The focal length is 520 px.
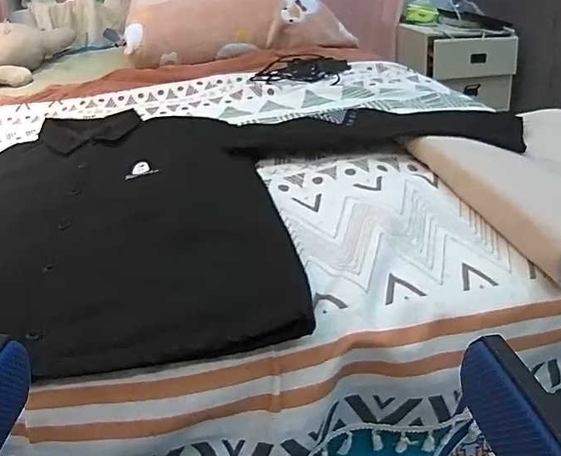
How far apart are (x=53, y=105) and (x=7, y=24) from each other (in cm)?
66.9

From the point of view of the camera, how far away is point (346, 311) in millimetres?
471

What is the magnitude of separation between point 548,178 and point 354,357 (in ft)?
1.16

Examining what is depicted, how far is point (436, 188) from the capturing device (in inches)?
26.25

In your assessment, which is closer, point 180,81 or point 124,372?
point 124,372

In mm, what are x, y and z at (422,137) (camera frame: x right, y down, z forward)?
(204, -128, 739)

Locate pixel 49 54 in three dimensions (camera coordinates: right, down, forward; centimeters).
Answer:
(-78.5, -58.7, 162.9)

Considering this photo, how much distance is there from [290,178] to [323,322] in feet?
0.94

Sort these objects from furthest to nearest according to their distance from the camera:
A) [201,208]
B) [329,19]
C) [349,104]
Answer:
[329,19]
[349,104]
[201,208]

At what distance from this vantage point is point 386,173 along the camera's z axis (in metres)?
0.70

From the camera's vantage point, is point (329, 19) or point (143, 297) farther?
point (329, 19)

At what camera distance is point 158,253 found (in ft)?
1.68

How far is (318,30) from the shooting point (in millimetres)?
1454

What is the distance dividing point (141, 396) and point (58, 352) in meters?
0.08

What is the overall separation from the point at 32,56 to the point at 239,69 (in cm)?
79.3

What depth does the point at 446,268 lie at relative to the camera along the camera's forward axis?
523 millimetres

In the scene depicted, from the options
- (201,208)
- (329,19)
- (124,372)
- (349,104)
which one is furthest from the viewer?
(329,19)

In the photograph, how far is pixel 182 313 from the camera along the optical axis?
0.44 meters

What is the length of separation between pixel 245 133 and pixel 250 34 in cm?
71.7

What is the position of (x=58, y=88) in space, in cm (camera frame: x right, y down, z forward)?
(-55.7, -35.0, 122.9)

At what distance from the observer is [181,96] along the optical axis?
43.05 inches

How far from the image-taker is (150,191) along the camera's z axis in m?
0.65

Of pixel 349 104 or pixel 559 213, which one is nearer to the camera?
pixel 559 213
